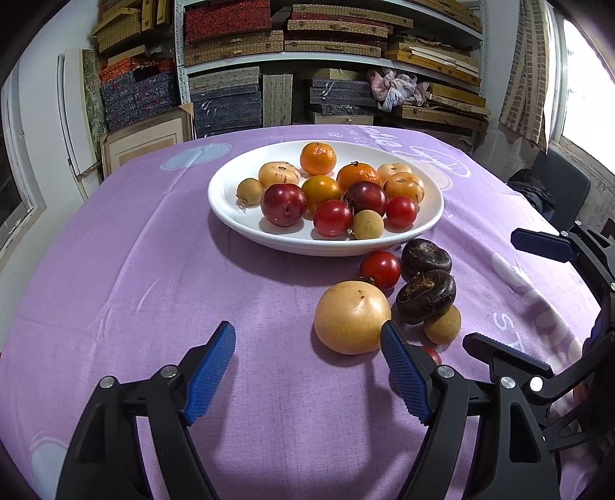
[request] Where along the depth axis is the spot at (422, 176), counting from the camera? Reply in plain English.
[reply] The spot at (422, 176) sits about 0.259 meters away.
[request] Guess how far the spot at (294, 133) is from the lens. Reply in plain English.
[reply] It's 0.515 meters away.
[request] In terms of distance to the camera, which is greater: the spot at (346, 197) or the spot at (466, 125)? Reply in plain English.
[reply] The spot at (466, 125) is farther.
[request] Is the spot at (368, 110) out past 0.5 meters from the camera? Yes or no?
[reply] Yes.
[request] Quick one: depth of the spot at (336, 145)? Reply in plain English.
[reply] Looks like 0.332 meters.
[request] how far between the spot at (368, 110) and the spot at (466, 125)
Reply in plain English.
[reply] approx 0.672 meters
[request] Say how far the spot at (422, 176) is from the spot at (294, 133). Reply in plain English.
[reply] approx 0.373 meters
